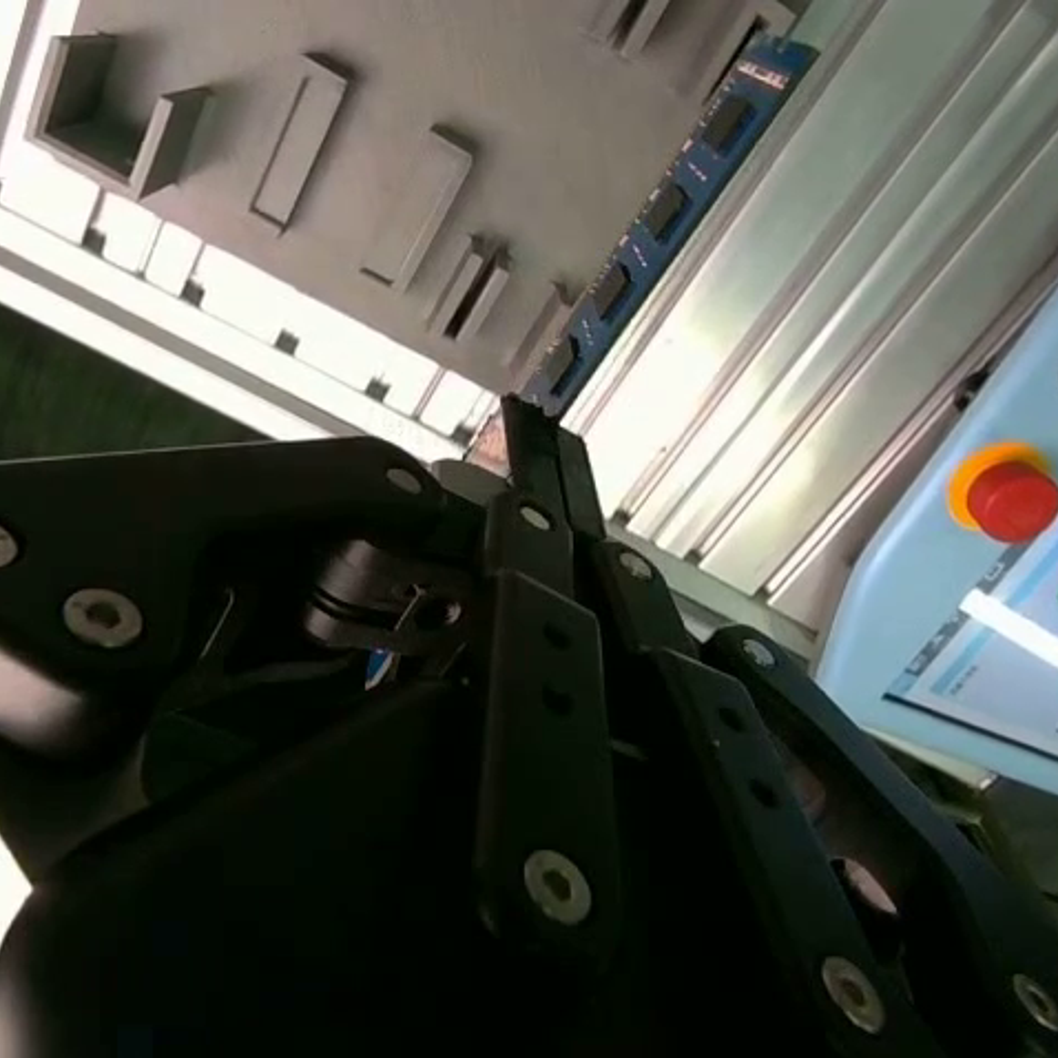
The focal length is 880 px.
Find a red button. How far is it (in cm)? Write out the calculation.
Location: (1014, 499)
Edges: (984, 473), (1042, 530)
Apparent size = sqrt((1042 - 984)^2 + (530 - 473)^2) = 81 px
Physical size: about 2.9 cm
Depth = focal length * physical size / apparent size = 880 * 2.9 / 81 = 31.5 cm
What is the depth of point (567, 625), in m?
0.098
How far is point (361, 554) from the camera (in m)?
0.106
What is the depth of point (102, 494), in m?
0.084
